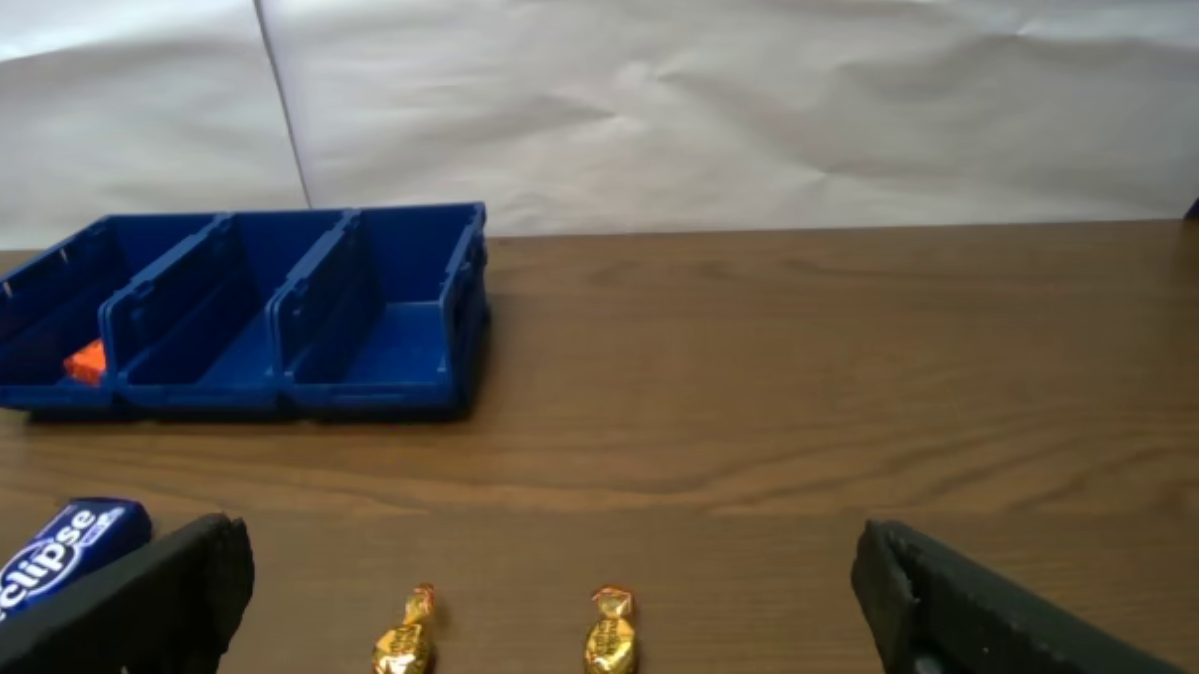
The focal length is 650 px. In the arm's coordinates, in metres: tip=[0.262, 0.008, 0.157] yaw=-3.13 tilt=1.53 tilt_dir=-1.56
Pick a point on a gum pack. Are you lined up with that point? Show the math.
Gum pack: at (36, 567)
Going straight down, the gripper lands: below the image
Offset right in the image ≈ -0.234 m
Offset up in the image ≈ 0.110 m
Image right, in the arm's axes = (cos(yaw), sin(yaw)) = (cos(-3.13), sin(-3.13)) = (-1.000, -0.012)
Image up, in the arm's axes = (-sin(yaw), cos(yaw)) = (0.012, -1.000)
Move = offset right × image right + offset up × image up = -0.234 × (-1.000, -0.012) + 0.110 × (0.012, -1.000) = (0.235, -0.107) m
New position = tip + move = (0.262, 0.008) + (0.235, -0.107) = (0.497, -0.099) m
Length of the move = √(0.235² + (-0.107)²) = 0.258 m
Lined up (within 0.02 m)? 0.258 ≥ 0.02, so no
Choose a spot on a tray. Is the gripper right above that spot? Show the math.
Tray: at (384, 364)
Going straight down, the gripper lands: below the image
Offset right in the image ≈ -0.132 m
Offset up in the image ≈ 0.288 m
Image right, in the arm's axes = (cos(yaw), sin(yaw)) = (cos(-3.13), sin(-3.13)) = (-1.000, -0.012)
Image up, in the arm's axes = (-sin(yaw), cos(yaw)) = (0.012, -1.000)
Move = offset right × image right + offset up × image up = -0.132 × (-1.000, -0.012) + 0.288 × (0.012, -1.000) = (0.135, -0.286) m
New position = tip + move = (0.262, 0.008) + (0.135, -0.286) = (0.397, -0.278) m
Length of the move = √(0.135² + (-0.286)²) = 0.316 m
Lined up (within 0.02 m)? 0.316 ≥ 0.02, so no
